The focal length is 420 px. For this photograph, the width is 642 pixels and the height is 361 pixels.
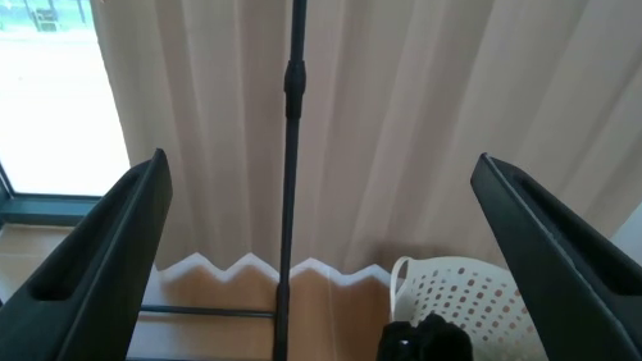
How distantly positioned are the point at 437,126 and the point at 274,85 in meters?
0.396

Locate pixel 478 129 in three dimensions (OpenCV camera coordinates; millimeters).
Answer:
(364, -117, 996)

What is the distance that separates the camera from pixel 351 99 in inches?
38.78

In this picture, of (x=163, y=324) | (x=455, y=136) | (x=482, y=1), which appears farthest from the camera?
(x=163, y=324)

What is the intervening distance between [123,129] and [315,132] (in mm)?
454

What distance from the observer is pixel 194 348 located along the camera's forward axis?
113.6cm

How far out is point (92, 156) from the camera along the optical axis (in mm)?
1348

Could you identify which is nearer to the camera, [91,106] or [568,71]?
[568,71]

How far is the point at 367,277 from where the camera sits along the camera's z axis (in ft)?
4.592

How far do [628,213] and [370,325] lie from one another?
78.1 cm

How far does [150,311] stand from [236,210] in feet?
1.331

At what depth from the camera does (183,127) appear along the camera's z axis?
0.994 meters

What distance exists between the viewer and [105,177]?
140.9 cm

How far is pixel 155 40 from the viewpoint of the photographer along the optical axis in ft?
2.817

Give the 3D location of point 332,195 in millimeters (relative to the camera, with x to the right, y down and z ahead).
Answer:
(31, 43, 1193)

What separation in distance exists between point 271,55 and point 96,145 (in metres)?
0.787

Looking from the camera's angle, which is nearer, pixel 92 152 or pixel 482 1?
pixel 482 1

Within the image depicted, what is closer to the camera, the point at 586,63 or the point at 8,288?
the point at 586,63

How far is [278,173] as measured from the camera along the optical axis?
42.17 inches

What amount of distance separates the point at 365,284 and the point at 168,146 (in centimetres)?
76.7

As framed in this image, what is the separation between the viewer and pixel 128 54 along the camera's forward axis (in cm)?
84.7

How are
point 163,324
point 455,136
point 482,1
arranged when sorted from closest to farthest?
point 482,1 < point 455,136 < point 163,324

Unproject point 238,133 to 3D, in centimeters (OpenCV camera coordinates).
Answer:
(-20.7, -11.7, 103.8)
